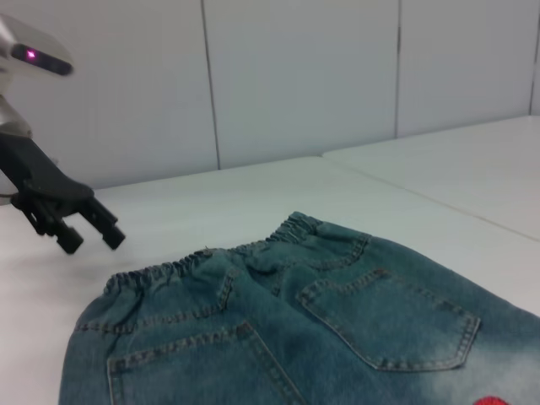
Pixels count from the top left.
From the camera's point of view, is point (x=488, y=19) more than 500 millimetres away? Yes or no? Answer: yes
Give me the difference in range between point (x=232, y=250) and point (x=279, y=369), the first being farther. Answer in a sentence. Answer: Compared with point (x=279, y=369), point (x=232, y=250) is farther from the lens by 197 millimetres.
For this image, determine the depth of the pale panelled wall at (x=294, y=77). Answer in a sentence. Answer: Seen from the camera, the pale panelled wall at (x=294, y=77) lies at a depth of 901 millimetres.
Find how much deeper point (x=111, y=181) is than point (x=201, y=289) in this image. Answer in a sentence. Answer: The difference in camera distance, point (x=111, y=181) minus point (x=201, y=289), is 375 millimetres.
Depth to point (x=75, y=278), please. Tell me briefly. Answer: The image puts point (x=75, y=278) at a depth of 536 millimetres.
In three-dimensional space, how far apart are point (x=488, y=19) and point (x=279, y=369)? Answer in a sentence. Answer: The real-world distance between point (x=488, y=19) and point (x=279, y=369) is approximately 893 millimetres.
Where along the depth axis is point (x=465, y=184), counting from the camera? Tell me briefly. Answer: The depth at point (x=465, y=184) is 756 millimetres.
